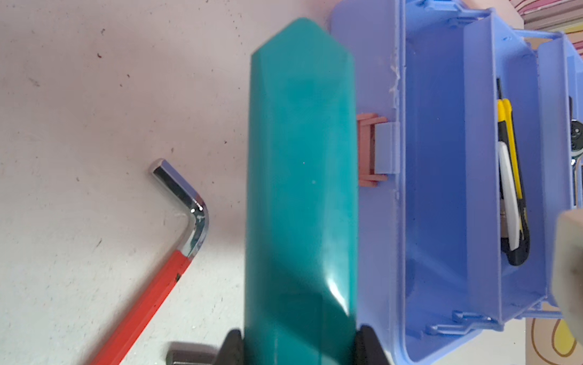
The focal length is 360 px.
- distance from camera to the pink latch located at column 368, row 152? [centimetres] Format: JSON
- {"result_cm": 24.9}
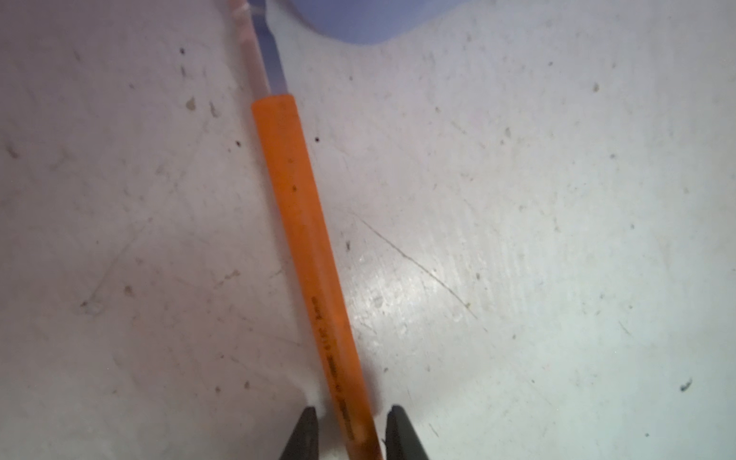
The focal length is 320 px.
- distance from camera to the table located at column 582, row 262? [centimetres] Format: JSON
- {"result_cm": 11.7}
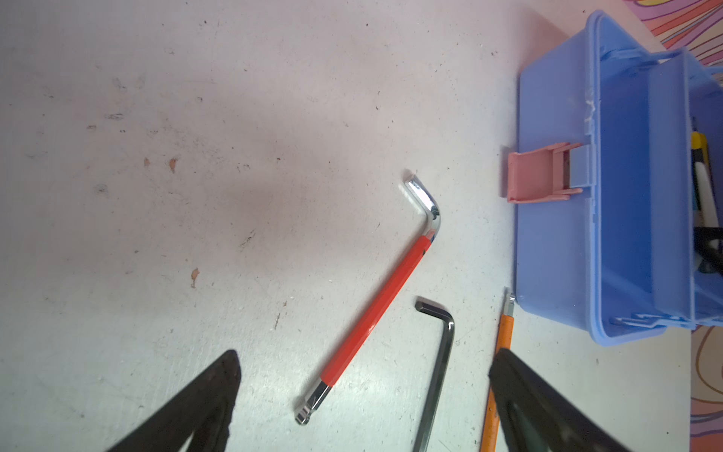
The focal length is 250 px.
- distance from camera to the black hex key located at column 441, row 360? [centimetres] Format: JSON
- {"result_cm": 22.1}
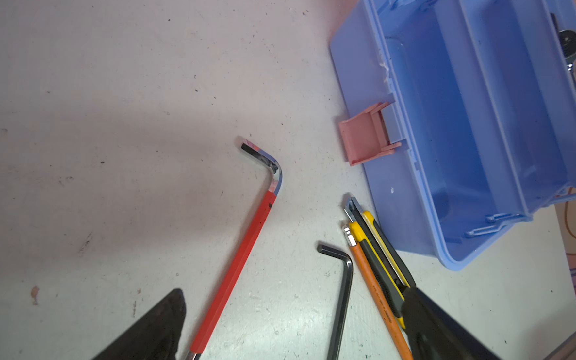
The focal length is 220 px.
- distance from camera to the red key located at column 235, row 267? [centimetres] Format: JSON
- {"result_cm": 18.3}
